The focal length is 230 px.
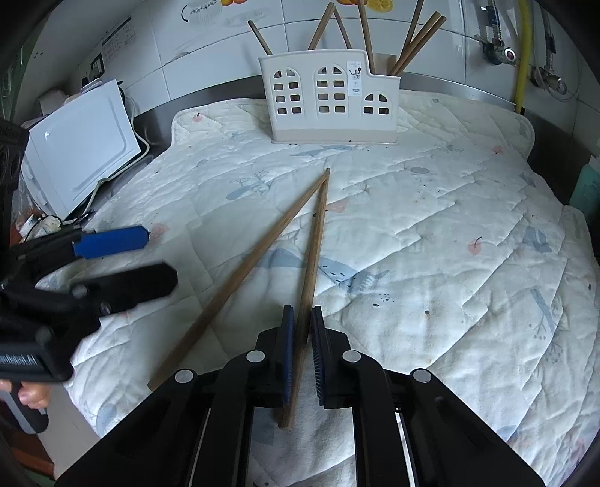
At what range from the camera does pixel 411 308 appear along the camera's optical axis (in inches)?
4.77

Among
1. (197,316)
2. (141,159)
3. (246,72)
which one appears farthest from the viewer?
(141,159)

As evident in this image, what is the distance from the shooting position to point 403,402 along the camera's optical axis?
0.204 ft

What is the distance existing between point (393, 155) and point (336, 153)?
7.5cm

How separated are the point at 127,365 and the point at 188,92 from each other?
56.4 centimetres

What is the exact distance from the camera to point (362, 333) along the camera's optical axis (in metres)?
0.117

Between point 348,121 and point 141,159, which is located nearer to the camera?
point 348,121

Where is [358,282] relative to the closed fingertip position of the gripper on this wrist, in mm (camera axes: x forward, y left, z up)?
(11, -36, 19)

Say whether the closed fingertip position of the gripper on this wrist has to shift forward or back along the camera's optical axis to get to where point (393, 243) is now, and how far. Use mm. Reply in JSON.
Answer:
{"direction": "forward", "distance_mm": 29}

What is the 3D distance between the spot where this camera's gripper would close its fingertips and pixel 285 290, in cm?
2.2

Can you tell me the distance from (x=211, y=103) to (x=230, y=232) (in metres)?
0.401

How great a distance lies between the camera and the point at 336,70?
22.4 cm

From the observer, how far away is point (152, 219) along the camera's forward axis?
0.223 metres

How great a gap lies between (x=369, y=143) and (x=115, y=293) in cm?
33.5

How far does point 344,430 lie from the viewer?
0.082 metres

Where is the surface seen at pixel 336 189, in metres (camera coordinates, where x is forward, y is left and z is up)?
(0.214, -0.036, 0.063)

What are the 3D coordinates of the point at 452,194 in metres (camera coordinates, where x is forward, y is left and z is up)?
(0.194, -0.158, 0.062)

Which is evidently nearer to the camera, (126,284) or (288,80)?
(126,284)

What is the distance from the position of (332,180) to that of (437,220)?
113 mm

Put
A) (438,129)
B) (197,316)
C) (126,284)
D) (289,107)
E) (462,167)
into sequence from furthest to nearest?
(438,129)
(289,107)
(462,167)
(197,316)
(126,284)

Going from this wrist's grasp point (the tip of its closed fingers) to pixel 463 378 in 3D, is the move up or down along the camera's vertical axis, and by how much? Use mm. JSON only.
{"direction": "down", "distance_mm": 29}

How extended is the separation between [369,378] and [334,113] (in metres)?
0.314

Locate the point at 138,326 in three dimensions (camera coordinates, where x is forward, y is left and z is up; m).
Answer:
(0.133, 0.117, -0.052)

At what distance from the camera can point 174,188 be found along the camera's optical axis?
0.267m

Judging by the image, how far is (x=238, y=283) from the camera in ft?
0.492

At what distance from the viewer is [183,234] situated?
19.5cm

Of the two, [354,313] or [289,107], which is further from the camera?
[289,107]
